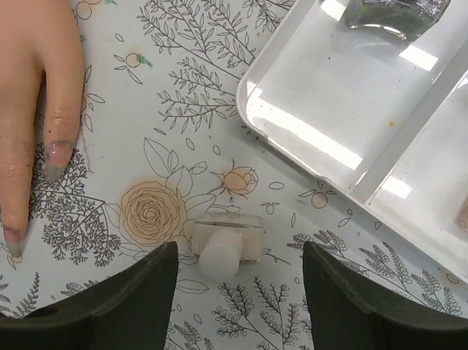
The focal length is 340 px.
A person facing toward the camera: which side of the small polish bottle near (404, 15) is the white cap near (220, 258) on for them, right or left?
right
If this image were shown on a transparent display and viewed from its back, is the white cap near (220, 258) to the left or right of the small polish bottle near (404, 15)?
right
